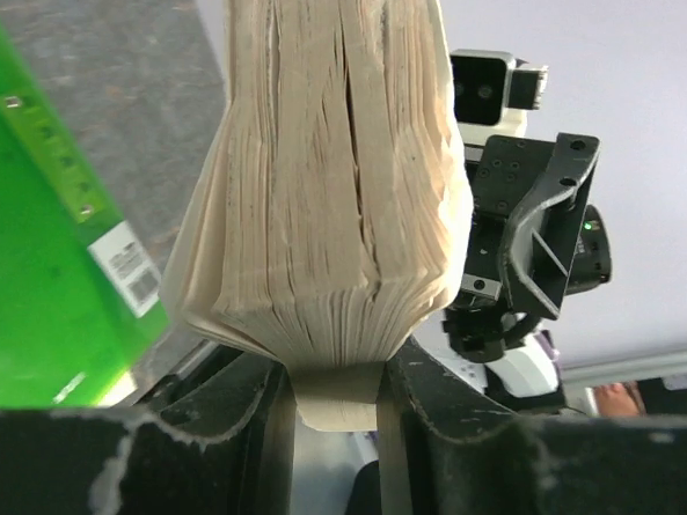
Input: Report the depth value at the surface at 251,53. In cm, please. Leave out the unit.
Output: 9.9
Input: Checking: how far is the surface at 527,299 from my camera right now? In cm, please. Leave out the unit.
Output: 23.2
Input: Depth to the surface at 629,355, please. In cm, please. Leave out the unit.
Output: 74.8
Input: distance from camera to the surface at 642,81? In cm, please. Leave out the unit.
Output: 62.8
